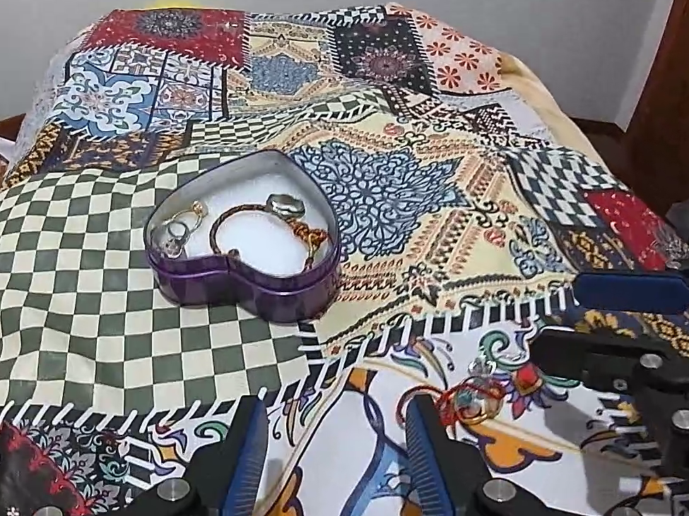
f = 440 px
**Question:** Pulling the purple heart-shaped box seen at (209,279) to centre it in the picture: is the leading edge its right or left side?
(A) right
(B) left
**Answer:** A

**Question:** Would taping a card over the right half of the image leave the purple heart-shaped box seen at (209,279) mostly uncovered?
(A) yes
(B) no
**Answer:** A

